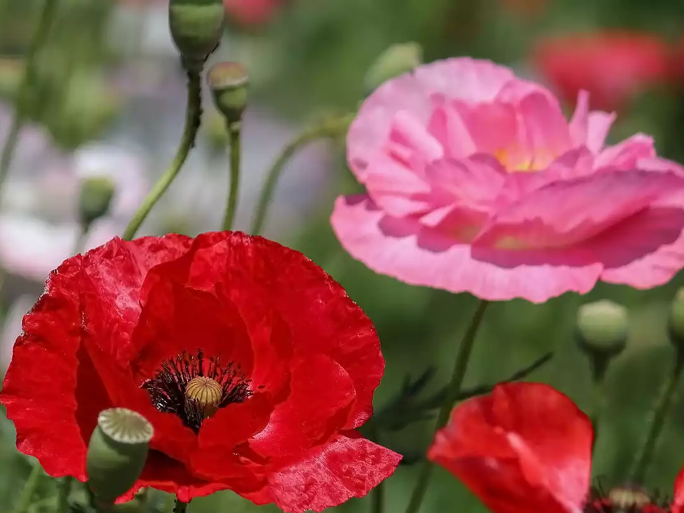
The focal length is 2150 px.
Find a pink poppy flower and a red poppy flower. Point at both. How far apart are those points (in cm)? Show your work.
Pink poppy flower: pixel (509, 189), depth ≈ 45.0 cm
Red poppy flower: pixel (202, 370), depth ≈ 42.0 cm
Difference across the image ≈ 7.4 cm
Depth difference = 45.0 − 42.0 = 3.0 cm
Distance = √(difference across the image² + depth difference²) = √(7.4² + 3.0²) = 8.0 cm
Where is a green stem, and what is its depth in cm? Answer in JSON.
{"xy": [440, 424], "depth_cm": 46.7}
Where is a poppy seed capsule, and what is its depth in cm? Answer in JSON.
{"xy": [117, 453], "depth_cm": 34.7}
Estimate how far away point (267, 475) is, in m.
0.38
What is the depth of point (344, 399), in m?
0.39
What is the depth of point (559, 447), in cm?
40.2
